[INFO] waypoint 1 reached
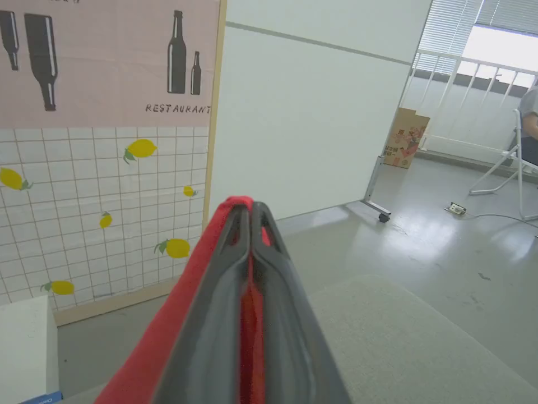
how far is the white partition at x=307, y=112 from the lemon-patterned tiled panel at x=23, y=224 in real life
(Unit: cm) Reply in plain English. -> Measured in 3D, the distance from the lemon-patterned tiled panel at x=23, y=224 to the white partition at x=307, y=112 is 107.4 cm.
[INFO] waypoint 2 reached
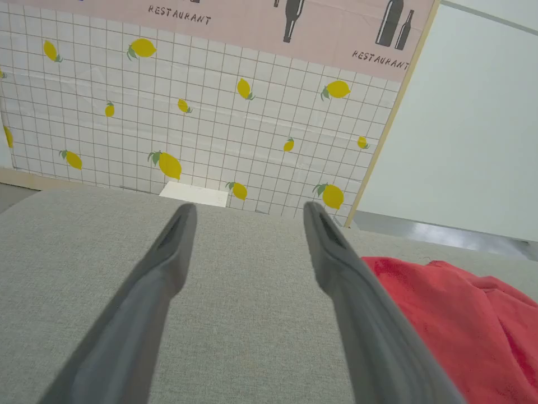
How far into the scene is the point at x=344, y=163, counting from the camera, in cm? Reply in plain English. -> Along the camera's viewing axis, the point at x=344, y=163 is 97.9 cm out.
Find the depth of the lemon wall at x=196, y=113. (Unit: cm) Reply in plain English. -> From the lens, the lemon wall at x=196, y=113 is about 86.1 cm away.
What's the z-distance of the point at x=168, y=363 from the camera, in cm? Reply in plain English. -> The depth of the point at x=168, y=363 is 21.8 cm.
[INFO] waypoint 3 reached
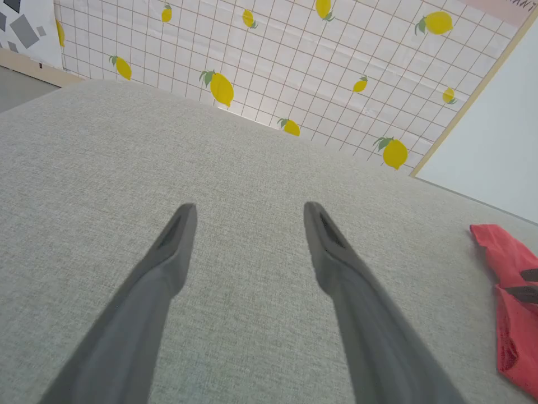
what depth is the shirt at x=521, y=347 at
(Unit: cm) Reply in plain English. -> The shirt at x=521, y=347 has a depth from the camera of 21.2 cm.
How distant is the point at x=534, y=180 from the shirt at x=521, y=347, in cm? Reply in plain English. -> The real-world distance between the shirt at x=521, y=347 and the point at x=534, y=180 is approximately 125.1 cm.
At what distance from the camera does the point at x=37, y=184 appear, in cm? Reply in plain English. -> The distance from the camera to the point at x=37, y=184 is 19.1 cm.
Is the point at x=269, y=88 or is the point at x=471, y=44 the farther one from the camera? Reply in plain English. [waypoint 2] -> Of the point at x=269, y=88 and the point at x=471, y=44, the camera is farther from the point at x=471, y=44.
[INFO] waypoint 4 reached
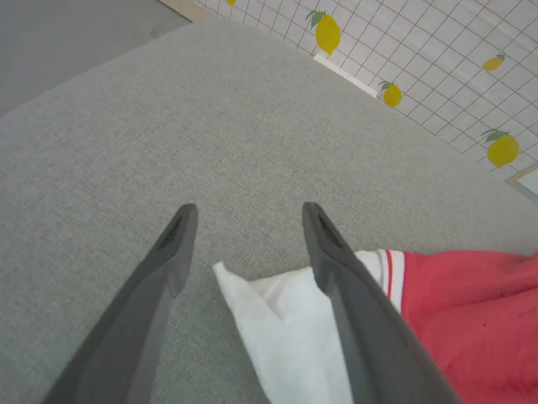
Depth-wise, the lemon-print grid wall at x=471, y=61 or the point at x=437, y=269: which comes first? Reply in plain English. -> Comparing the lemon-print grid wall at x=471, y=61 and the point at x=437, y=269, the smaller distance from the camera belongs to the point at x=437, y=269.
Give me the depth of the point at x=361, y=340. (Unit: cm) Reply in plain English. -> The range from the camera to the point at x=361, y=340 is 7.3 cm.
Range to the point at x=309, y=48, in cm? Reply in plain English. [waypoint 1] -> The point at x=309, y=48 sits 105.2 cm from the camera.
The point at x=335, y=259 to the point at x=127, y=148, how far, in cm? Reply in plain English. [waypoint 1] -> Straight-line distance, the point at x=335, y=259 to the point at x=127, y=148: 111.7 cm.
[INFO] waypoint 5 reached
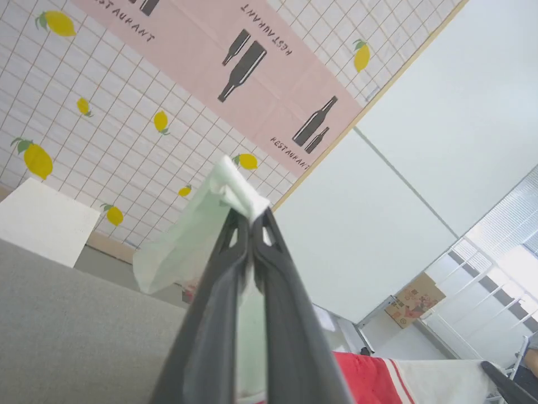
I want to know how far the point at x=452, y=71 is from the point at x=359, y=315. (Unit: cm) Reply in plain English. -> The Euclidean distance from the point at x=452, y=71 to the point at x=359, y=315 measures 142.9 cm.
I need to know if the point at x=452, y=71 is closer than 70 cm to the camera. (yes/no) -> No.
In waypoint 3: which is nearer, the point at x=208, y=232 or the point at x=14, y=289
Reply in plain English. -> Looking at the point at x=208, y=232 and the point at x=14, y=289, the camera sits closer to the point at x=14, y=289.
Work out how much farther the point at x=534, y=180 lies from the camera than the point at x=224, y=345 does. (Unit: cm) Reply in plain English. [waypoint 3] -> The point at x=534, y=180 sits deeper in the scene than the point at x=224, y=345, by 97.1 cm.
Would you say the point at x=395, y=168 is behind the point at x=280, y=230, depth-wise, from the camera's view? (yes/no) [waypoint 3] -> Yes.
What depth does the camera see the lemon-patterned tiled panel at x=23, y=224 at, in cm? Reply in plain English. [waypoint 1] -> Measured from the camera, the lemon-patterned tiled panel at x=23, y=224 is 61.0 cm away.
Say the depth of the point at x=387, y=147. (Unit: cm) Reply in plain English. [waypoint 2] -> The camera is separated from the point at x=387, y=147 by 116.0 cm.
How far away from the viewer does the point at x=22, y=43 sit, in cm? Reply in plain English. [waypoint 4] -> Looking through the camera, the point at x=22, y=43 is about 67.2 cm away.
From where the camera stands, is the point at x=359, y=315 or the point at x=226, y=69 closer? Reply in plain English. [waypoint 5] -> In the comparison between the point at x=359, y=315 and the point at x=226, y=69, the closer to the camera is the point at x=226, y=69.
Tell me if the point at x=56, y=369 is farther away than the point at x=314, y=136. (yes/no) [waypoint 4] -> No.
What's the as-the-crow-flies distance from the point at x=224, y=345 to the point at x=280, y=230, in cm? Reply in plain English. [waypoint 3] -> Straight-line distance, the point at x=224, y=345 to the point at x=280, y=230: 10.3 cm.
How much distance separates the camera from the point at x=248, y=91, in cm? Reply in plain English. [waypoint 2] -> The point at x=248, y=91 lies at roughly 84.2 cm from the camera.
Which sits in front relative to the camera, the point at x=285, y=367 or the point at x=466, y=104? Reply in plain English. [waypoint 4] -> Looking at the point at x=285, y=367 and the point at x=466, y=104, the camera sits closer to the point at x=285, y=367.
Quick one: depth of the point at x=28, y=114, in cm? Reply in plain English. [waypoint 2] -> The point at x=28, y=114 has a depth from the camera of 81.7 cm.
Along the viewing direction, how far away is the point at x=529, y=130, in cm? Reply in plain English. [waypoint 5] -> The point at x=529, y=130 appears at a camera distance of 140.4 cm.
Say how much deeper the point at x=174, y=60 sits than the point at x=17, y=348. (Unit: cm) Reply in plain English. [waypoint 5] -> Relative to the point at x=17, y=348, the point at x=174, y=60 is further back by 43.6 cm.
